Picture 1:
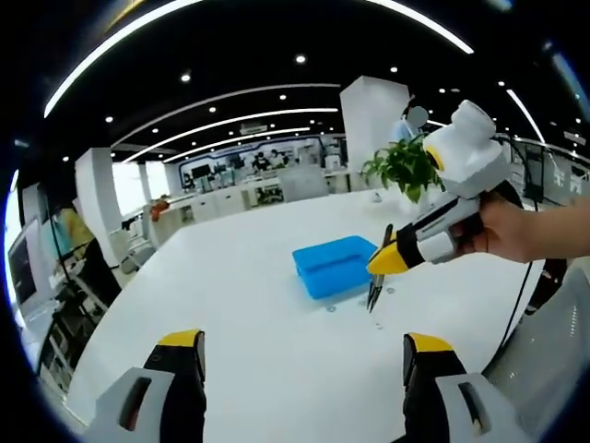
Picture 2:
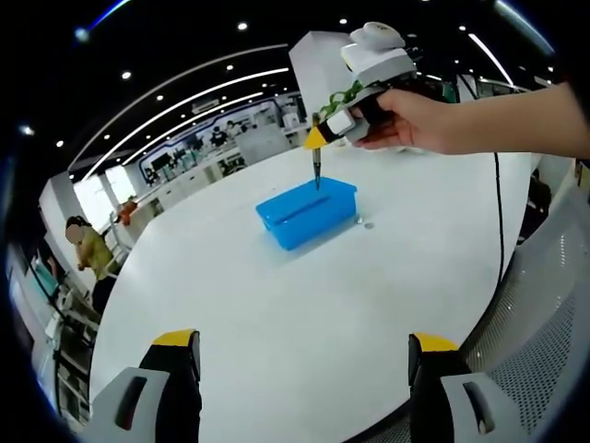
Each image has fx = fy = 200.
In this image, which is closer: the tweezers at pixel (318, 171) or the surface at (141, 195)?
the tweezers at pixel (318, 171)
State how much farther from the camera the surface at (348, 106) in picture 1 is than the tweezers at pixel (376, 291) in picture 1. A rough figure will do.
about 2.7m
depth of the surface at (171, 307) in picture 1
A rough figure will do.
about 0.3m
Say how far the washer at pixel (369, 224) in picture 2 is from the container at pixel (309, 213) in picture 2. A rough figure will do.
about 0.1m
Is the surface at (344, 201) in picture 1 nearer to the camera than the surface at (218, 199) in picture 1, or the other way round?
the surface at (344, 201) in picture 1
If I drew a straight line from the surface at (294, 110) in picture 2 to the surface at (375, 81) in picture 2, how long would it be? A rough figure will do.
about 5.5m
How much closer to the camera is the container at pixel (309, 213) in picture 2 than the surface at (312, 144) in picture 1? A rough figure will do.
4.7m
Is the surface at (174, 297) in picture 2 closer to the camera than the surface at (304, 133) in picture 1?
yes
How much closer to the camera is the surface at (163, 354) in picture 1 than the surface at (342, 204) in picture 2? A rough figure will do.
0.3m
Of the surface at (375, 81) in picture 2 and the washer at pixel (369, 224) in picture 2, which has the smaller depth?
the surface at (375, 81) in picture 2
